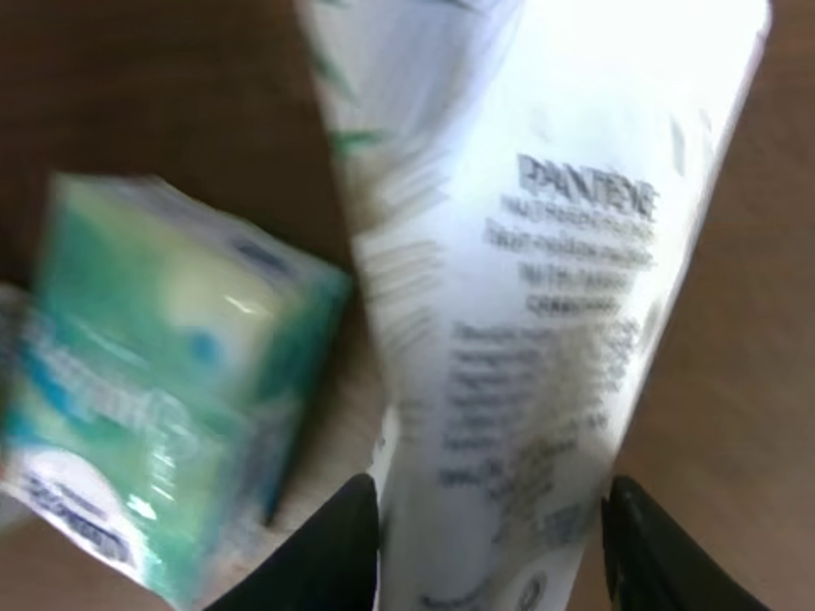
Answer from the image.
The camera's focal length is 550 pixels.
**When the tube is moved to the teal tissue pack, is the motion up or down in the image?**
down

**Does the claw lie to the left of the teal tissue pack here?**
no

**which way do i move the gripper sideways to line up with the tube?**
right

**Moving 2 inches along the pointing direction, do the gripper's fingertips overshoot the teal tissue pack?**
yes

